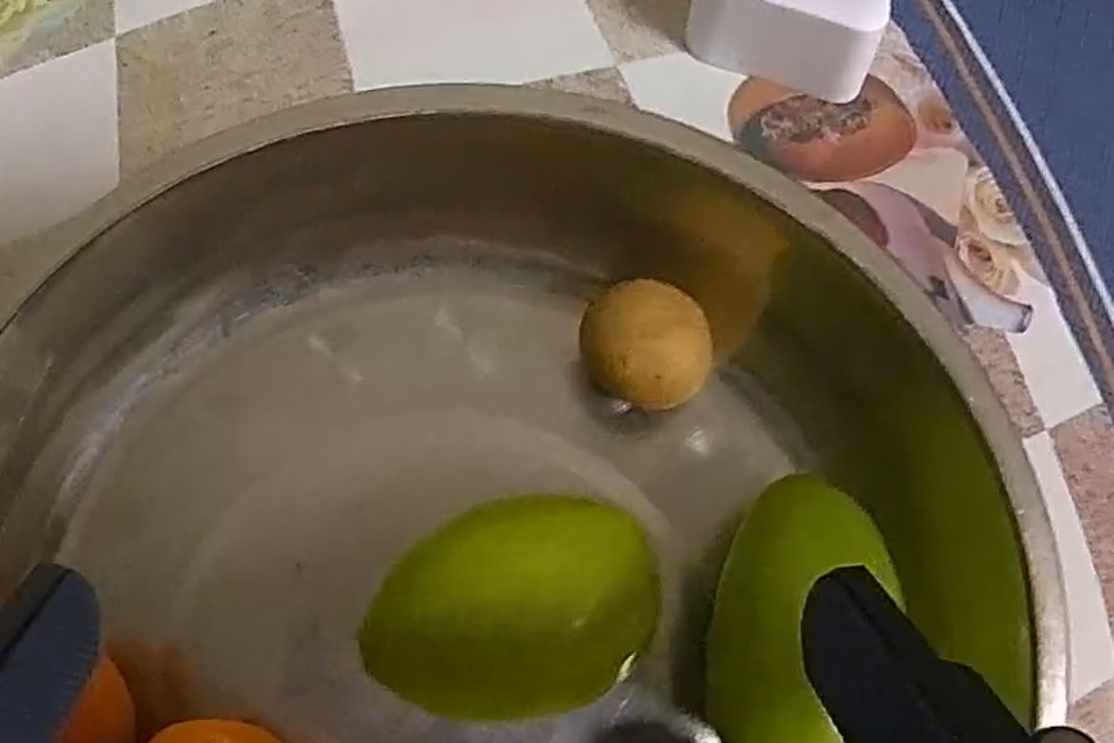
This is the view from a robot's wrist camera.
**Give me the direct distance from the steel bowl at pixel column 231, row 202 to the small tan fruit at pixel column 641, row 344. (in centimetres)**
Estimated: 9 cm.

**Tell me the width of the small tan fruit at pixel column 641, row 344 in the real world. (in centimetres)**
3 cm

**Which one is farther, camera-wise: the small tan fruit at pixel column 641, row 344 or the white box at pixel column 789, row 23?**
Looks like the white box.

